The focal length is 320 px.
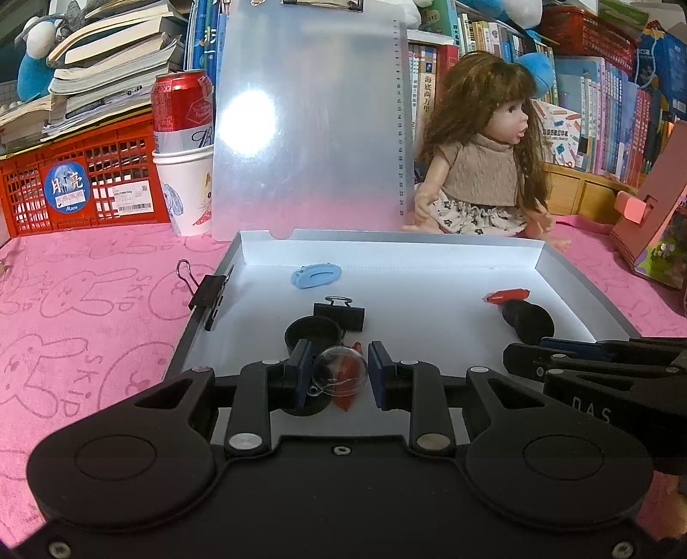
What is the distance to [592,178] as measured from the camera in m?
0.411

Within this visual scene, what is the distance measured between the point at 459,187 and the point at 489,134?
2.91 inches

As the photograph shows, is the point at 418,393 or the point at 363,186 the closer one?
the point at 418,393

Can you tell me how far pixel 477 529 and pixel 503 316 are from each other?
0.214 meters

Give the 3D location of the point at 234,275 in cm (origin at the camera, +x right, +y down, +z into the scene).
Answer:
(-8.3, 0.4, 23.9)

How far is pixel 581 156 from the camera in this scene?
0.399m

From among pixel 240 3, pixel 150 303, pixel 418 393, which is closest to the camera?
pixel 418 393

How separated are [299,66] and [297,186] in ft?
0.477

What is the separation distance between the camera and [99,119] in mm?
266

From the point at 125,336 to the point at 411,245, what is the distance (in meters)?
0.240

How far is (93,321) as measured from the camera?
0.195 metres

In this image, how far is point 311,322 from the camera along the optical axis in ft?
0.639

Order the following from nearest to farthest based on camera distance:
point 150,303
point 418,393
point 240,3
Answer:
point 418,393, point 150,303, point 240,3

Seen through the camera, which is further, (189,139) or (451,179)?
(451,179)

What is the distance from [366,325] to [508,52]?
484 mm

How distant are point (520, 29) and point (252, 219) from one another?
515 mm

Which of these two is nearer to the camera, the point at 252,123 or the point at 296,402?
the point at 296,402

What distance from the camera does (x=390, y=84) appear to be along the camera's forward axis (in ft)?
1.084

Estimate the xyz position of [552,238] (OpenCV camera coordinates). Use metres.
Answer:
(0.256, -0.039, 0.325)

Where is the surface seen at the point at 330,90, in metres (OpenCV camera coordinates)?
(-0.012, -0.204, 0.322)

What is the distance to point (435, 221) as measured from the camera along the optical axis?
0.340m

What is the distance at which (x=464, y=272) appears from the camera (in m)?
0.273

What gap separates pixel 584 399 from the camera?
0.301 ft
